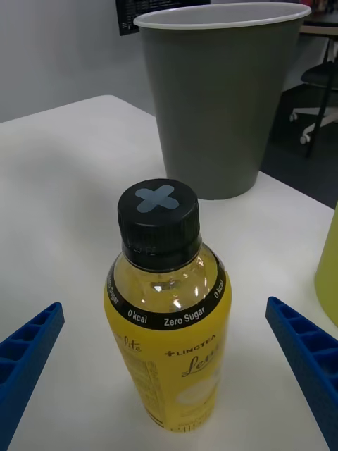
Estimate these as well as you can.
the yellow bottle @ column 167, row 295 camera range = 11 cm
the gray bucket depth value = 30 cm
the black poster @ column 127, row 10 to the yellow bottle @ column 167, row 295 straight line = 155 cm
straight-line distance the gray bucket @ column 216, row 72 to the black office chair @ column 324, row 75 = 205 cm
